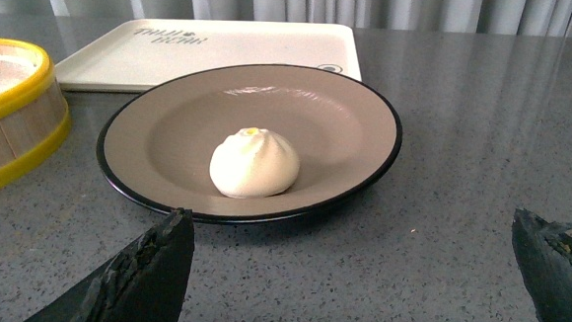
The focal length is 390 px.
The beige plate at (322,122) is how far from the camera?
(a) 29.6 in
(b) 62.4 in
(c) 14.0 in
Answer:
(c)
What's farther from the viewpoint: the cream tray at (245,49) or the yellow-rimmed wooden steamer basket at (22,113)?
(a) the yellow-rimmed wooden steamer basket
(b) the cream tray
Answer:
(b)
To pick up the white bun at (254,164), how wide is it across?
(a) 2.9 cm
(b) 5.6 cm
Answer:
(b)
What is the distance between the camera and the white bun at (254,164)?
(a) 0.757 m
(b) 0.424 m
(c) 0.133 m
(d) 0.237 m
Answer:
(d)
